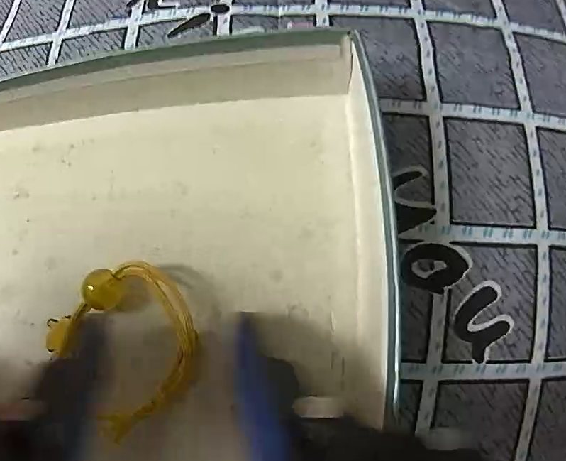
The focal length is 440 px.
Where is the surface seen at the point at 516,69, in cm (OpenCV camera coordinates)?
(9.5, -5.9, 14.5)

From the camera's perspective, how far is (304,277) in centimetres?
13.4

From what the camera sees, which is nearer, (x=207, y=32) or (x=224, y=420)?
(x=224, y=420)

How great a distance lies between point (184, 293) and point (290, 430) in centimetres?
6.8

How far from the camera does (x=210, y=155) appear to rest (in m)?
0.145

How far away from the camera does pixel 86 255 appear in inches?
5.50

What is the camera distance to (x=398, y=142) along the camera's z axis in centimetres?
14.3

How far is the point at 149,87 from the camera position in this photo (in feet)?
0.447

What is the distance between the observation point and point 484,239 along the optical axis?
5.28 inches

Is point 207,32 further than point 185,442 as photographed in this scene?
Yes

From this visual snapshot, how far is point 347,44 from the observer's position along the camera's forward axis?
0.117 m

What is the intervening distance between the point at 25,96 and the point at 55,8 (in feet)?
0.233

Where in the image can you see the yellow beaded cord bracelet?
[149,337]

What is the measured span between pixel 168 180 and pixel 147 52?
0.145 ft

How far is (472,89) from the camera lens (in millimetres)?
145

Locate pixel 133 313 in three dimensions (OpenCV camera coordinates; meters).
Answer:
(-0.047, 0.027, 0.133)

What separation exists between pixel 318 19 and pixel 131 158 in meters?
0.089
